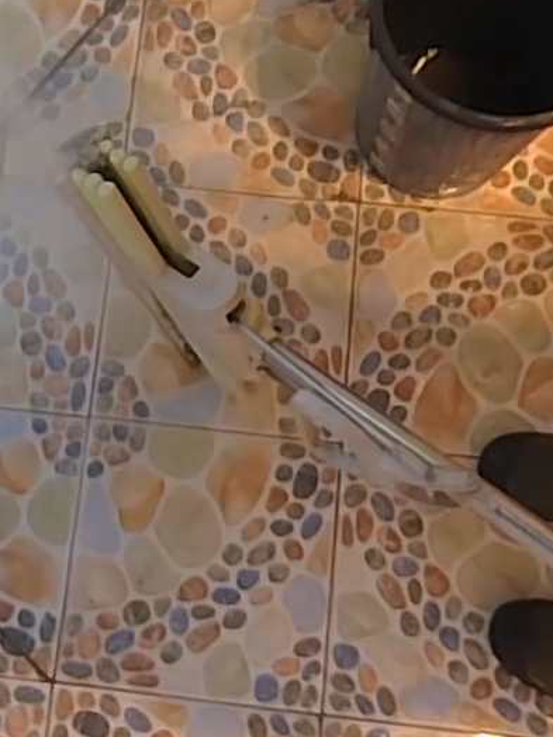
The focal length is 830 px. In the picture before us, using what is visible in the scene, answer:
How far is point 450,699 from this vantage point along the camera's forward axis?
94.5 cm

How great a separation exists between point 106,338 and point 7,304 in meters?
0.14

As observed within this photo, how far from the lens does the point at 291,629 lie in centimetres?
94.5

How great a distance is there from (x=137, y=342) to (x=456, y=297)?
0.39 m

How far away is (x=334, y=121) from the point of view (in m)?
1.06

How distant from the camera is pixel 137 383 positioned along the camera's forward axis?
979 mm

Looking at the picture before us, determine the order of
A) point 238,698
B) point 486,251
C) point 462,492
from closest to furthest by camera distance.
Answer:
point 462,492
point 238,698
point 486,251

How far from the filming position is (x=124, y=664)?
0.92 metres

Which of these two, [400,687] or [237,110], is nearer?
[400,687]

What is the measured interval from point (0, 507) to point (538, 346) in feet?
2.18

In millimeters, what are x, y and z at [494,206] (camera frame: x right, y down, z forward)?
(264, -203, 1049)

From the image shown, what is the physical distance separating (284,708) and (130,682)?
0.17m

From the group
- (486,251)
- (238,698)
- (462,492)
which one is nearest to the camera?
(462,492)

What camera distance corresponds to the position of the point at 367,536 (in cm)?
96.6

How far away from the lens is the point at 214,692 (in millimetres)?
929

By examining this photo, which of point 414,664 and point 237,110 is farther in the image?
point 237,110

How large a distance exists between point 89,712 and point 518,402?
0.60m

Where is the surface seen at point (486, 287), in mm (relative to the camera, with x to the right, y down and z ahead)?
(249, -100, 1030)

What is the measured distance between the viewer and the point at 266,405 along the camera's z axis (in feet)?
3.24

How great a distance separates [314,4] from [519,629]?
806mm

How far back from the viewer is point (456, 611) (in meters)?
0.96

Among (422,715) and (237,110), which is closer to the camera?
(422,715)

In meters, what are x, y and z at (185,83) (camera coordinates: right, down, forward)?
(-0.122, -0.372, 1.058)
